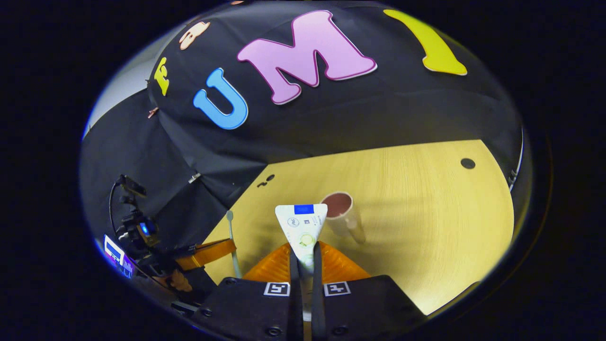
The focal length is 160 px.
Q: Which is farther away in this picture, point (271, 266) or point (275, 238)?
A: point (275, 238)
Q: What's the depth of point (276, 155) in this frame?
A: 0.815m
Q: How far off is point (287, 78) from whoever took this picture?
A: 0.392m
